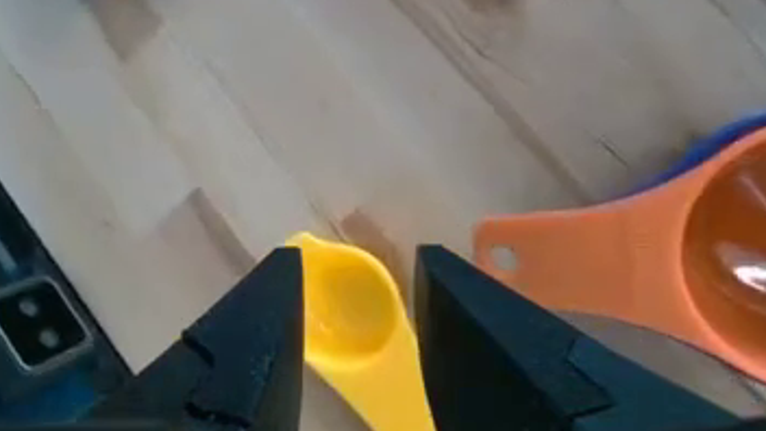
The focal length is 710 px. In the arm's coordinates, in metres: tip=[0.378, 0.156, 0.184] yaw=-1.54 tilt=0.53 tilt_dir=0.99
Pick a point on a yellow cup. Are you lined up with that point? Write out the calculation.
Yellow cup: pixel (349, 303)
Where the gripper would land: (531, 171)
Error right in the picture ≈ -0.071 m
Error up in the picture ≈ -0.059 m
Picture right, in the arm's axes = (cos(yaw), sin(yaw)) = (cos(-1.54), sin(-1.54)) = (0.031, -1.000)
Picture up, in the arm's axes = (-sin(yaw), cos(yaw)) = (1.000, 0.031)
Move = error right × picture right + error up × picture up = -0.071 × (0.031, -1.000) + (-0.059) × (1.000, 0.031) = (-0.061, 0.069) m
New position = tip + move = (0.378, 0.156) + (-0.061, 0.069) = (0.317, 0.225) m
Distance to move = √((-0.061)² + 0.069²) = 0.092 m
Lined up (within 0.02 m)? 0.092 ≥ 0.02, so no
